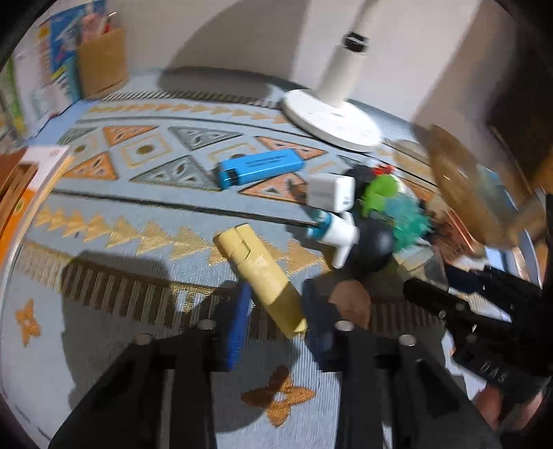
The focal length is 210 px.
What's the z-distance of the point at column 427, row 380 from the camera?
0.043 meters

How distant is the point at column 329, row 324 from the patterned mat at column 145, row 207?
0.148 meters

Could you tell me how far apart the point at column 278, row 51 and the yellow case at column 263, row 273 really are?
0.357 meters

closer to camera: the patterned mat at column 145, row 207 or the point at column 278, row 51?
the patterned mat at column 145, row 207

At what distance from the camera does the point at column 309, row 137 appear?
0.240 meters

